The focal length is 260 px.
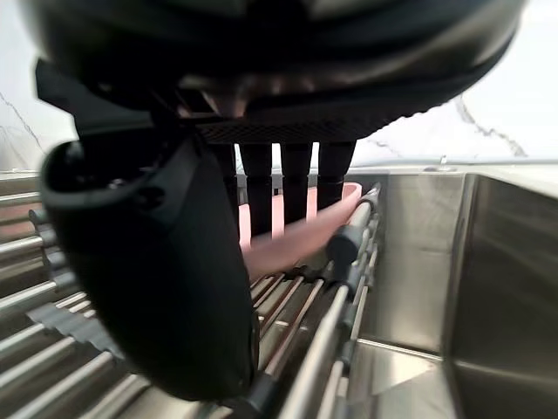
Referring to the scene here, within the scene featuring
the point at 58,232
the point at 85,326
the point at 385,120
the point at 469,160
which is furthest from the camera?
the point at 469,160

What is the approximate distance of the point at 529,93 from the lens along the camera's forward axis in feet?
1.02

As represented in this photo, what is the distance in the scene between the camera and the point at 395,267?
26.4 centimetres

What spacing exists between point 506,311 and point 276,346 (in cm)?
20.7

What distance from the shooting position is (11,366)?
0.376 feet

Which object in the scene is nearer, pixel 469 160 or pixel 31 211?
pixel 31 211

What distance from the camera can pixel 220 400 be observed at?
0.07m

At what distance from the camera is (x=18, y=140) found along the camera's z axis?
712 millimetres

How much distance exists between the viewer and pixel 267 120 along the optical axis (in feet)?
0.21

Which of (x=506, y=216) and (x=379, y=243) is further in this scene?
(x=379, y=243)

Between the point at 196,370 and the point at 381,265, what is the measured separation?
0.24 meters

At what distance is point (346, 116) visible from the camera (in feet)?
0.21

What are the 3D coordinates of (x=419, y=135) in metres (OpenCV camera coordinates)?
(0.187, -0.108, 0.363)

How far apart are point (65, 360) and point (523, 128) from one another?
1.545 feet

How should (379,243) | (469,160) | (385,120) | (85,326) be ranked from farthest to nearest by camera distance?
(469,160)
(379,243)
(85,326)
(385,120)

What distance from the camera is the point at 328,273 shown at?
0.12m

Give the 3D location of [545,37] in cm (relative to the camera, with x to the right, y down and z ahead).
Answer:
(30.4, -20.4, 29.5)

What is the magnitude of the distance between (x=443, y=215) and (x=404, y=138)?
172 mm

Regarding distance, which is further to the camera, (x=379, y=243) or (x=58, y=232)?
(x=379, y=243)

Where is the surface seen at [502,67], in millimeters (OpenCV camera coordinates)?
(266, -178, 316)

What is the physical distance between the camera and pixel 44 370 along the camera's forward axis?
0.12 meters

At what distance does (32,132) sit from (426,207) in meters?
0.92

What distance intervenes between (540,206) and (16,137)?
3.511 ft
